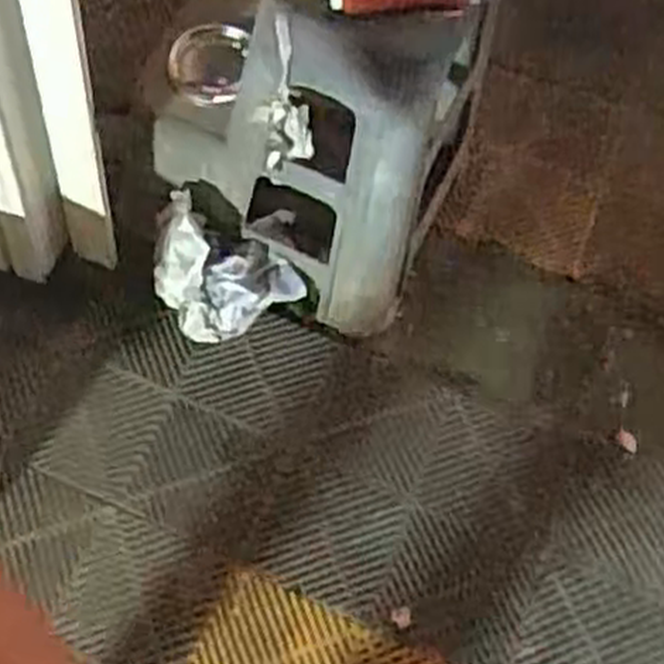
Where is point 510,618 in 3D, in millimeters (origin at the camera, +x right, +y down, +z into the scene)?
(253, 411, 1550)

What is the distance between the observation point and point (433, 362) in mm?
1718

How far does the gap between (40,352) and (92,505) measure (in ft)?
1.036

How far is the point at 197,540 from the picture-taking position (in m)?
1.539

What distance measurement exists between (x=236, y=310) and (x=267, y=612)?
445 millimetres

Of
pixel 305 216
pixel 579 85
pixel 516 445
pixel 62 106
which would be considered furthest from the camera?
pixel 579 85

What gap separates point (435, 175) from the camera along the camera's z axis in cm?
172.5

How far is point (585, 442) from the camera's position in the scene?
169.4 cm

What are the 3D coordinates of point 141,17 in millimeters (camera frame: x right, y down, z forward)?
(-372, -616, 1952)

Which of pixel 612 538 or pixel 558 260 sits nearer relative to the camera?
pixel 612 538

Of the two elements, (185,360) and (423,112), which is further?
(185,360)

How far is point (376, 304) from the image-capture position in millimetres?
1623

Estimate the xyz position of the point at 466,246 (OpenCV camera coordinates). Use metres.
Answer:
(0.233, -0.152, 1.836)

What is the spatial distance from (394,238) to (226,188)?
0.266 m

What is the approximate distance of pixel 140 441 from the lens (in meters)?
1.587

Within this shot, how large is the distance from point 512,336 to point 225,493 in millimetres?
607

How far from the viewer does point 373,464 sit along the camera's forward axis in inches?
63.32

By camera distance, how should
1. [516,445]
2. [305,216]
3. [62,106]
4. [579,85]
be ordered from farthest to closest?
[579,85], [516,445], [305,216], [62,106]

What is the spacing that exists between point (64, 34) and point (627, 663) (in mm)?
1141

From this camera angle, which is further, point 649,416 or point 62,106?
point 649,416

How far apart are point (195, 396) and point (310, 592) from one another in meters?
0.357

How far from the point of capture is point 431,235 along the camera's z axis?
5.759 ft

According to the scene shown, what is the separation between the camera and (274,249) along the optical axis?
1621mm
